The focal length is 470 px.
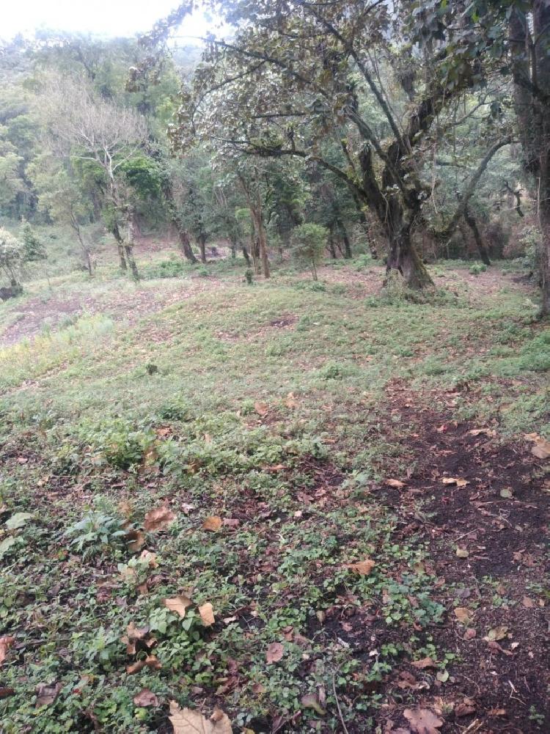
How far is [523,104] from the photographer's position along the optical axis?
745 cm

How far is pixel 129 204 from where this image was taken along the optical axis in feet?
84.1

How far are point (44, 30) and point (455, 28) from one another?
52732 mm

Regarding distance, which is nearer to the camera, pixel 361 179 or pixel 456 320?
pixel 456 320

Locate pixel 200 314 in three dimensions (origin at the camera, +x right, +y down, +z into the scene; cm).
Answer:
(-207, -147, 1304)

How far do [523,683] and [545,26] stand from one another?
280 inches

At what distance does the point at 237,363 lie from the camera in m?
8.88

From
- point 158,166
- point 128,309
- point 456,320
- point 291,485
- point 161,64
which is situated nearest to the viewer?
point 291,485

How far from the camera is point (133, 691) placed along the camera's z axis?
219 centimetres

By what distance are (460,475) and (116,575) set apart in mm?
2876

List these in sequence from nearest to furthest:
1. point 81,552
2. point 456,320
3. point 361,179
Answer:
1. point 81,552
2. point 456,320
3. point 361,179

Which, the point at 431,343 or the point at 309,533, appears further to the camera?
the point at 431,343

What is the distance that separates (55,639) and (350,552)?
1.81 m

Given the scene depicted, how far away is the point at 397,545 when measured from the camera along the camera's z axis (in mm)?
3199

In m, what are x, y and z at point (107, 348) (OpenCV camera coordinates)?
(-4.09, -0.45, 11.44)

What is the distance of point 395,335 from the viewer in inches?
372

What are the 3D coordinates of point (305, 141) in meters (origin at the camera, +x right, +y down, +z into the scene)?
(0.81, -5.97, 12.45)

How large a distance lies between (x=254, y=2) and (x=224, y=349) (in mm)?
5937

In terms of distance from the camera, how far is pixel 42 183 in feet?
89.4

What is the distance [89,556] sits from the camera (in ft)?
10.7

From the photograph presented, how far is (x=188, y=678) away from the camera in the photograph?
2.27 metres

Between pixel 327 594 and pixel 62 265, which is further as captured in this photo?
pixel 62 265

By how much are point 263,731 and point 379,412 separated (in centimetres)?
384
